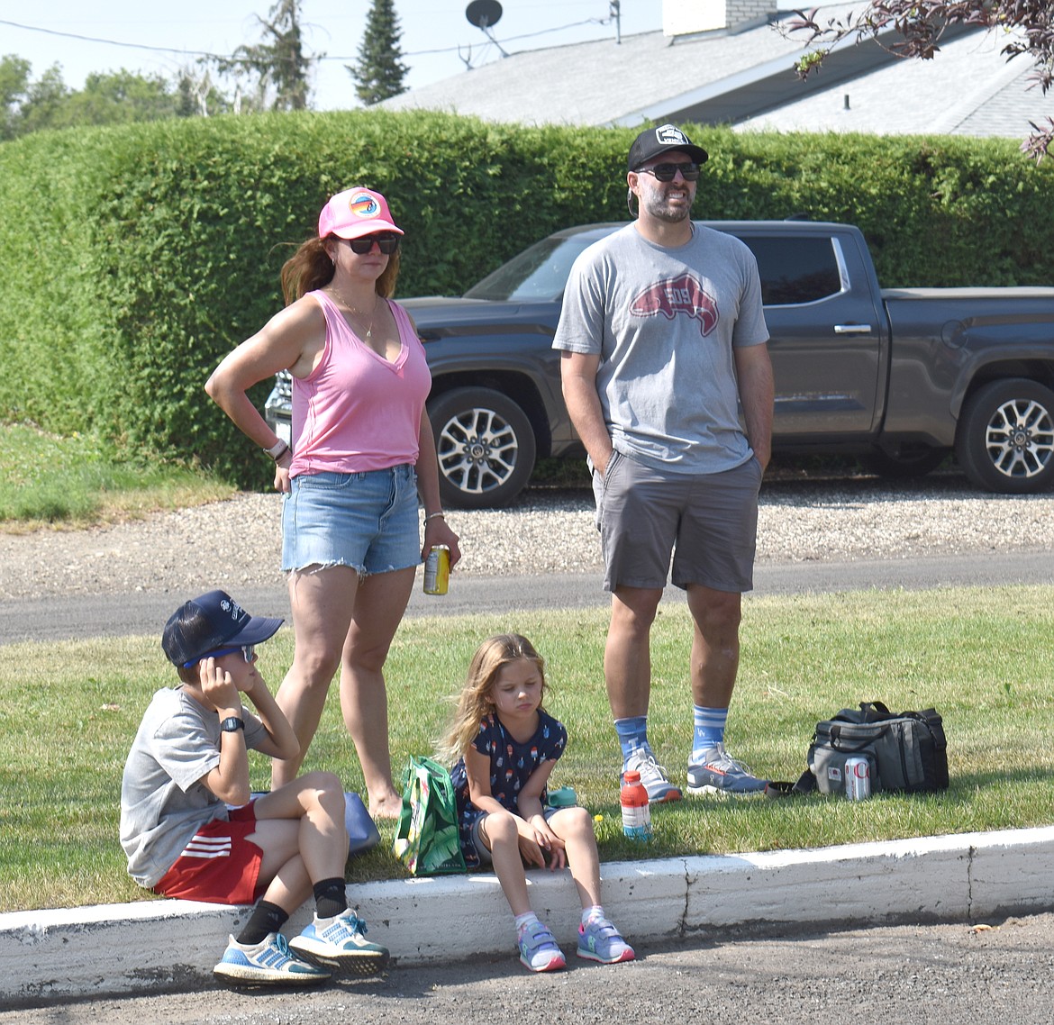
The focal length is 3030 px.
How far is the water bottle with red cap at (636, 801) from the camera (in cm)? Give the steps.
Edge pixels: (631, 770), (638, 840)
True size ≈ 20.6 cm
Apparent size = √((638 - 631)² + (840 - 770)²) = 70 px
Depth = focal length × true size / apparent size = 3030 × 20.6 / 70 = 891.7 cm
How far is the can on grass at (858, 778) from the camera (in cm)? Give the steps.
Edge pixels: (856, 757), (859, 800)
True size ≈ 14.1 cm
Apparent size = √((859 - 856)² + (800 - 757)²) = 43 px
Depth = focal length × true size / apparent size = 3030 × 14.1 / 43 = 993.6 cm
